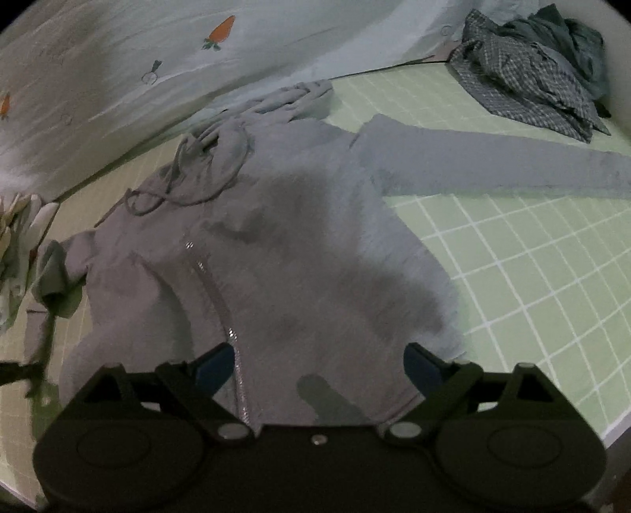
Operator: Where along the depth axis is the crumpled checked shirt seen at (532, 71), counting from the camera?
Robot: 30.8 centimetres
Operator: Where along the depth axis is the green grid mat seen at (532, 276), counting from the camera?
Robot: 19.9 centimetres
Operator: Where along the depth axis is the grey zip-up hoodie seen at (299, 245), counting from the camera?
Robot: 22.7 centimetres
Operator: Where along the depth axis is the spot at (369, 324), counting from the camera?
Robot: 18.5 centimetres
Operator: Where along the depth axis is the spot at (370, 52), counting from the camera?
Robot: 44.8 centimetres
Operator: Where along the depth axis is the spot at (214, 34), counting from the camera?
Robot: 32.6 centimetres
